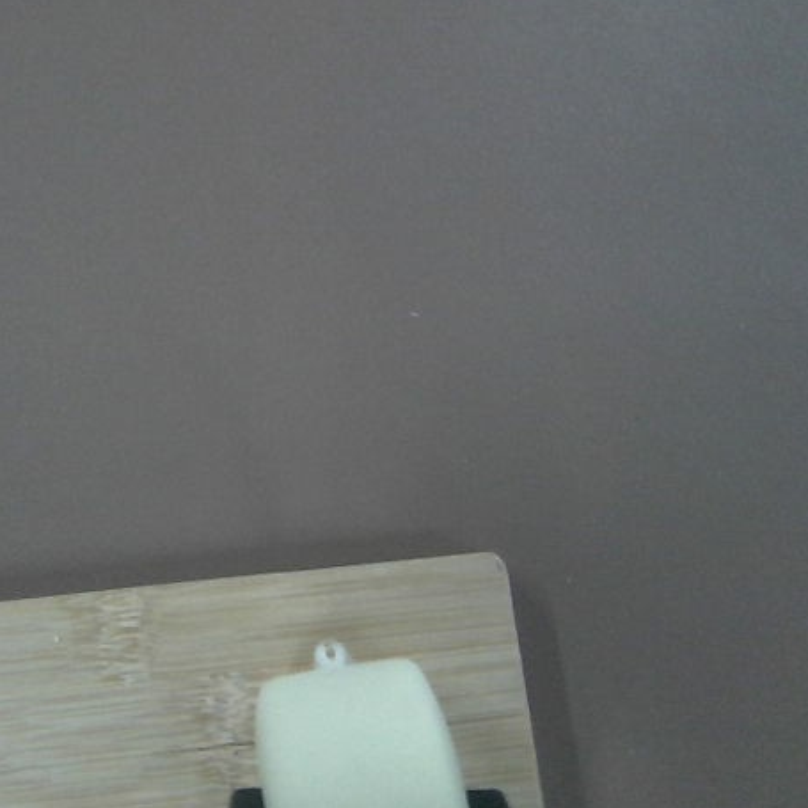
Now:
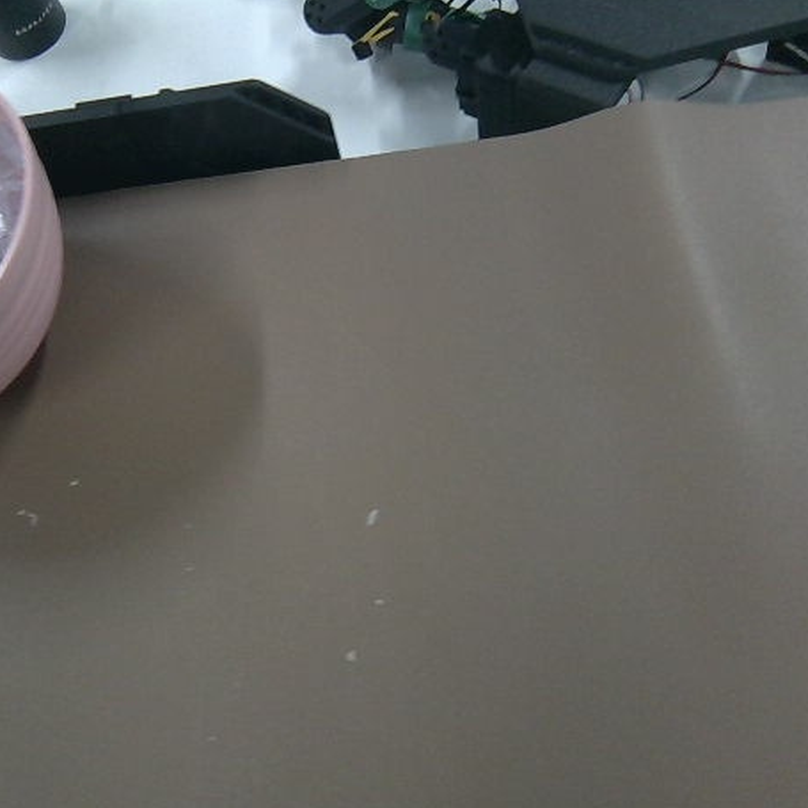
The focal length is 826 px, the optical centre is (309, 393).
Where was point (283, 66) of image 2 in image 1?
out of view
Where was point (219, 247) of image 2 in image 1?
out of view
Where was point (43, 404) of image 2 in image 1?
out of view
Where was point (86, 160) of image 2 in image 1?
out of view
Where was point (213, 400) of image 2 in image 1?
out of view
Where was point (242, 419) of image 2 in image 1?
out of view
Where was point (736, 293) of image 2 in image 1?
out of view
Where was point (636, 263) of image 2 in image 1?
out of view
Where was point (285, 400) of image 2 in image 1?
out of view
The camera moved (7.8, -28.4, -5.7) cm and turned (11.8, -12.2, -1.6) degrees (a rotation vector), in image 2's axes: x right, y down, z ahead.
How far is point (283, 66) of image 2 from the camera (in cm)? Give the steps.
Match in image 1: out of view, so can't triangulate
Depth by eye ≈ 60.5 cm
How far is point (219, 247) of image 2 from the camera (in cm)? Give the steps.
Match in image 1: out of view, so can't triangulate
Depth by eye ≈ 44.6 cm
